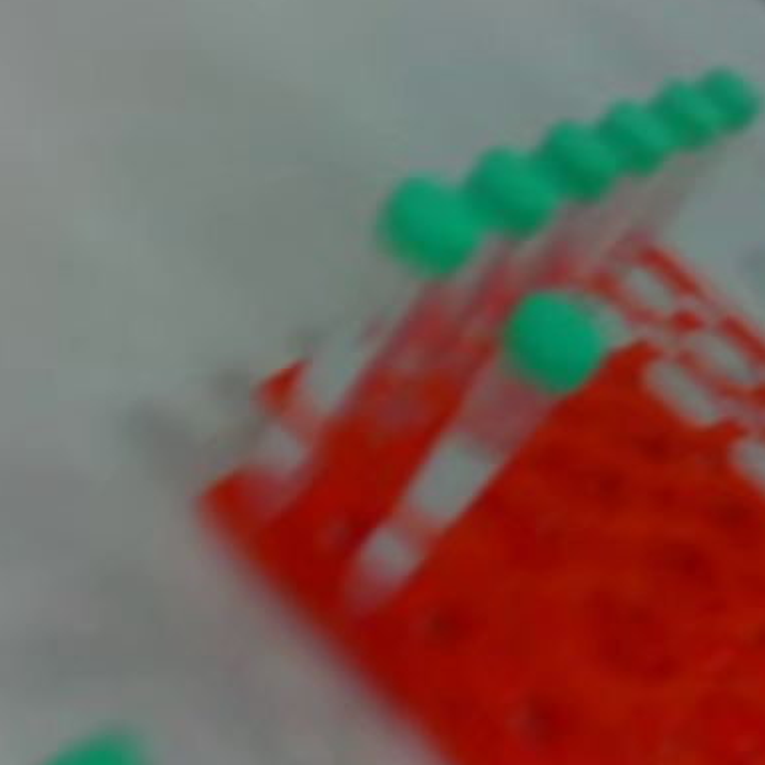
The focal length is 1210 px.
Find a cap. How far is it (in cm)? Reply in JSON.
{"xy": [552, 339], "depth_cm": 24.4}
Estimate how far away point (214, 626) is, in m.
0.305
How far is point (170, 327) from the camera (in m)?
0.365
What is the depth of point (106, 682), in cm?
28.1
